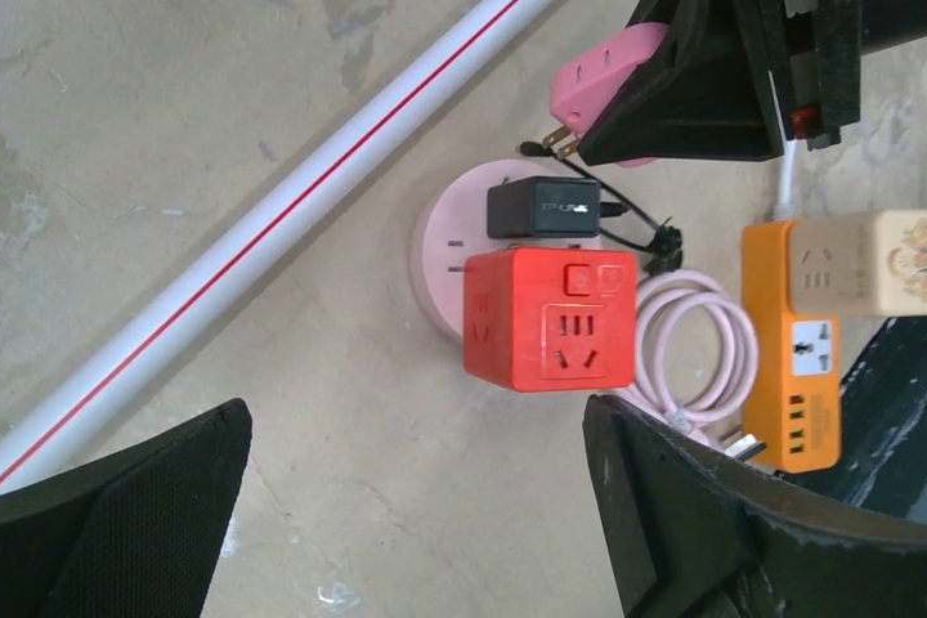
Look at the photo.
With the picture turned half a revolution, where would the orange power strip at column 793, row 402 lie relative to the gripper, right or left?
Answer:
left
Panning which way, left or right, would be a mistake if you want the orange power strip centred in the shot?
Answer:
left
